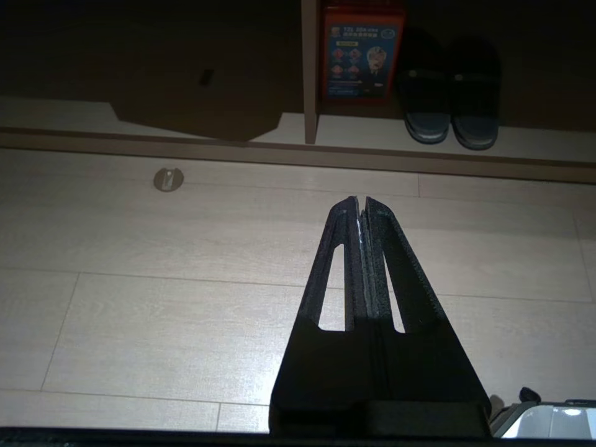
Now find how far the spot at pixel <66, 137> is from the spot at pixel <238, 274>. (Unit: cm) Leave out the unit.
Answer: 42.5
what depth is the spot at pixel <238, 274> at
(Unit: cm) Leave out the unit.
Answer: 73.3
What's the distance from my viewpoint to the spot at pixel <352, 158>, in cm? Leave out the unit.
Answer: 77.8
